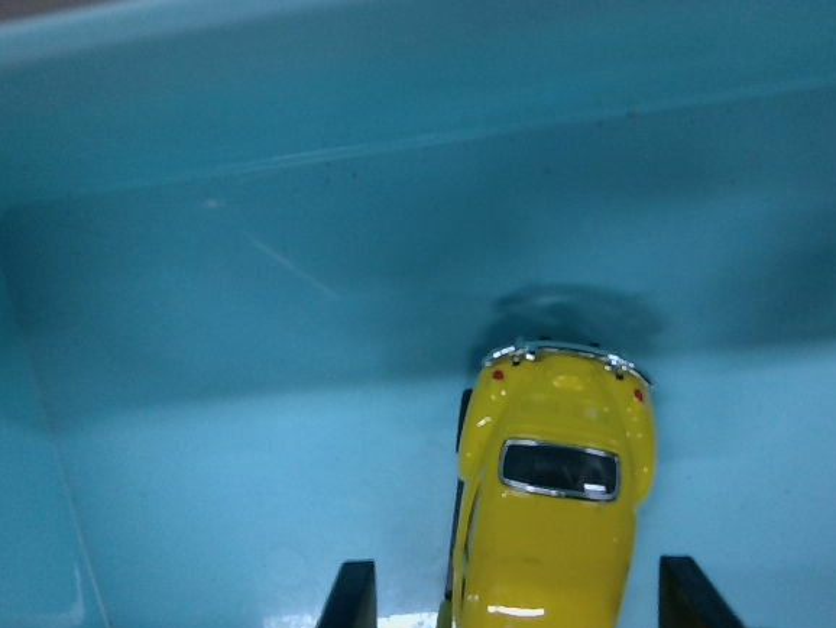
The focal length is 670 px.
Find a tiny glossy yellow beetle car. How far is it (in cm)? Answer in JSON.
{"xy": [557, 427], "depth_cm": 13.7}
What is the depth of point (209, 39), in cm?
8.6
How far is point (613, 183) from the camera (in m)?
0.160
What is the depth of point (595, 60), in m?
0.119
